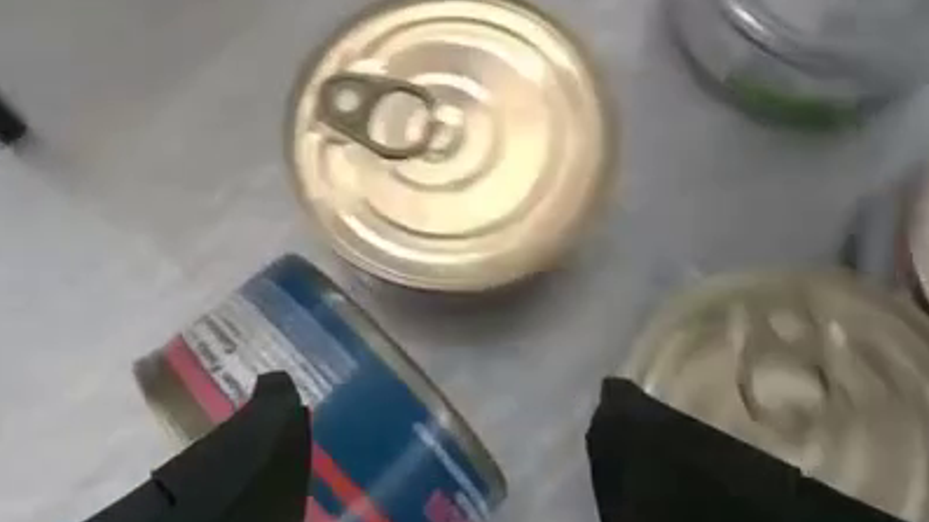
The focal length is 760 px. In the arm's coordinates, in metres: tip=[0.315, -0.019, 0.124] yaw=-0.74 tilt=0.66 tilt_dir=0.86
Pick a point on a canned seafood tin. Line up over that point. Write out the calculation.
Canned seafood tin: at (408, 481)
Spot straight below the gripper: (433, 450)
Offset right in the picture ≈ -0.005 m
Offset up in the picture ≈ -0.006 m
Picture right, in the arm's axes = (cos(yaw), sin(yaw)) = (cos(-0.74), sin(-0.74)) = (0.738, -0.674)
Picture up, in the arm's axes = (-sin(yaw), cos(yaw)) = (0.674, 0.738)
Move = offset right × picture right + offset up × picture up = -0.005 × (0.738, -0.674) + (-0.006) × (0.674, 0.738) = (-0.008, -0.001) m
New position = tip + move = (0.315, -0.019) + (-0.008, -0.001) = (0.307, -0.020) m
Length of the move = √((-0.008)² + (-0.001)²) = 0.008 m
Lined up already (within 0.02 m)? 0.008 < 0.02, so yes
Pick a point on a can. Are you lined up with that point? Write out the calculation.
Can: at (450, 143)
Spot straight below the gripper: (433, 450)
Offset right in the picture ≈ 0.008 m
Offset up in the picture ≈ 0.083 m
Picture right, in the arm's axes = (cos(yaw), sin(yaw)) = (cos(-0.74), sin(-0.74)) = (0.738, -0.674)
Picture up, in the arm's axes = (-sin(yaw), cos(yaw)) = (0.674, 0.738)
Move = offset right × picture right + offset up × picture up = 0.008 × (0.738, -0.674) + 0.083 × (0.674, 0.738) = (0.062, 0.056) m
New position = tip + move = (0.315, -0.019) + (0.062, 0.056) = (0.377, 0.037) m
Length of the move = √(0.062² + 0.056²) = 0.084 m
Lined up (within 0.02 m)? 0.084 ≥ 0.02, so no
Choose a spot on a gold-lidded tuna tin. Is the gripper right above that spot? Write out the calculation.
Gold-lidded tuna tin: at (794, 354)
Spot straight below the gripper: (433, 450)
Offset right in the picture ≈ 0.089 m
Offset up in the picture ≈ 0.024 m
Picture right, in the arm's axes = (cos(yaw), sin(yaw)) = (cos(-0.74), sin(-0.74)) = (0.738, -0.674)
Picture up, in the arm's axes = (-sin(yaw), cos(yaw)) = (0.674, 0.738)
Move = offset right × picture right + offset up × picture up = 0.089 × (0.738, -0.674) + 0.024 × (0.674, 0.738) = (0.082, -0.042) m
New position = tip + move = (0.315, -0.019) + (0.082, -0.042) = (0.397, -0.061) m
Length of the move = √(0.082² + (-0.042)²) = 0.092 m
Lined up (within 0.02 m)? 0.092 ≥ 0.02, so no
